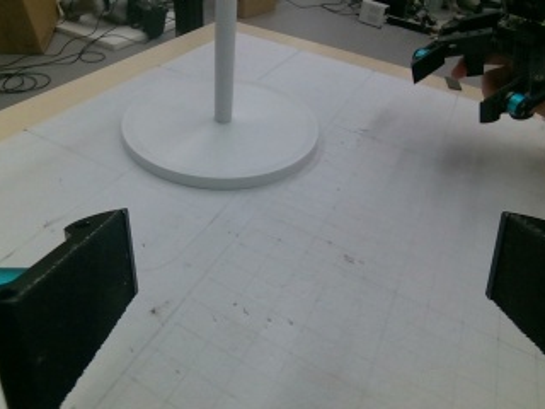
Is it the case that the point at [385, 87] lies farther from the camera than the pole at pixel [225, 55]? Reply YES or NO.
YES.

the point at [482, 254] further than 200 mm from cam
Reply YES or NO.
YES.

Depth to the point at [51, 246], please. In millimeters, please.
Approximately 265 mm.

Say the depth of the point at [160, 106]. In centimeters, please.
Approximately 40.5 cm.

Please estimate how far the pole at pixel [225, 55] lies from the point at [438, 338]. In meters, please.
Approximately 0.293 m.

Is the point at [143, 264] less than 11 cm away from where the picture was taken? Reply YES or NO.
NO.

